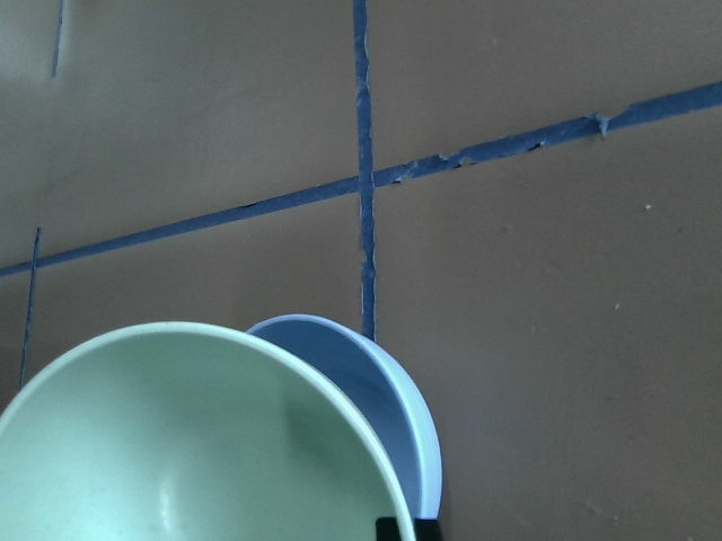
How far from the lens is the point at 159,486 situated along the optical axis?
0.641 ft

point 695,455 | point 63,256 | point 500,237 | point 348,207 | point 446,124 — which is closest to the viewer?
point 695,455

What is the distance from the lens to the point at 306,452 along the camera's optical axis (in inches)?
7.22

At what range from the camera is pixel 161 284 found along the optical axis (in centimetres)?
40.2

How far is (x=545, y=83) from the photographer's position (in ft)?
0.84

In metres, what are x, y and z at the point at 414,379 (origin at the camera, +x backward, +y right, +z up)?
(-0.272, 0.027, -0.058)

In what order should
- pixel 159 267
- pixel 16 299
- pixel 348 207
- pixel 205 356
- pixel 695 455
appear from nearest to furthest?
pixel 205 356
pixel 695 455
pixel 348 207
pixel 159 267
pixel 16 299

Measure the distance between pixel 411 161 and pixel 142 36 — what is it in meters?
0.33

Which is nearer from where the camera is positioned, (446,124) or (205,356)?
(205,356)

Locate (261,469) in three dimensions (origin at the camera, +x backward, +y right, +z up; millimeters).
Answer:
(-192, -37, -74)

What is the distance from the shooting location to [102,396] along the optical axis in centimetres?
18.1

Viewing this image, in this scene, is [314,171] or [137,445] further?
[314,171]

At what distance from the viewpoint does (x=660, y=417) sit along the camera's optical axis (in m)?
0.21

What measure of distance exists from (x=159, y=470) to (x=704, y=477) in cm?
20.6

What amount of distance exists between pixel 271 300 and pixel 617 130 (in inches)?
8.55

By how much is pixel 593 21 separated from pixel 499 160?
7.6cm

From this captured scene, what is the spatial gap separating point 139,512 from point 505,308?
0.18 m

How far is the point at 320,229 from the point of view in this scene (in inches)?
12.64

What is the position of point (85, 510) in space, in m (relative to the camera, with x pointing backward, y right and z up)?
(-0.184, -0.098, -0.085)

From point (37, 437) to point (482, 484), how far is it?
7.26 inches

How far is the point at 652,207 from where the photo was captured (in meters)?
0.22

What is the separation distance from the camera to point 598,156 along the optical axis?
9.28 inches
